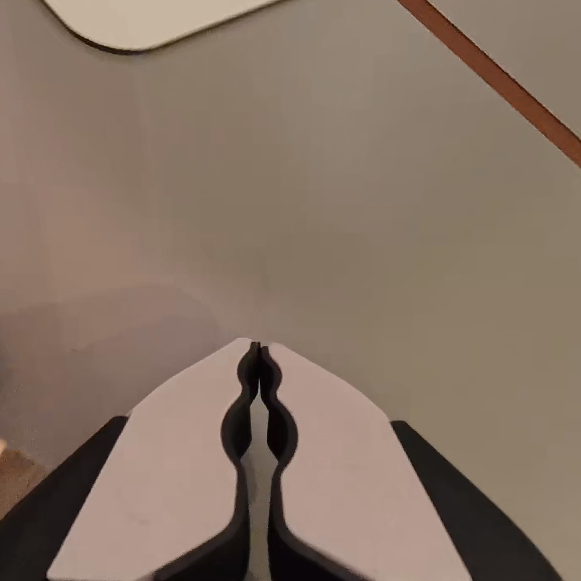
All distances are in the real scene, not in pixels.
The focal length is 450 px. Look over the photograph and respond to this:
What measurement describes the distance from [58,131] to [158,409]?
0.155 metres

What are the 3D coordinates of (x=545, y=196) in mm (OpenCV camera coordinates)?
(135, -46, 264)

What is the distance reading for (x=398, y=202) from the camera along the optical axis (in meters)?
0.233

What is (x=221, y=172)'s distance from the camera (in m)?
0.212

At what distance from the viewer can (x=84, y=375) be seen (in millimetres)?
151

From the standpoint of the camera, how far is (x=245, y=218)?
203 millimetres

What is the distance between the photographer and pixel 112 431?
8.6 cm

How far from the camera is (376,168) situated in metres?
0.239

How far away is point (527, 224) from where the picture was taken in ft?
0.821

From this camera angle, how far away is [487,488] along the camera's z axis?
17.3 centimetres

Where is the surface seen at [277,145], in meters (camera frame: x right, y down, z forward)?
(-0.007, -0.065, 0.228)

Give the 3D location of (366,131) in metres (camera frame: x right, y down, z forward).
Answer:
(0.037, -0.077, 0.249)

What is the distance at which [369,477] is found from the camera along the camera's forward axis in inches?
3.09

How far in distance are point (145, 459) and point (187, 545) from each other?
0.072 feet
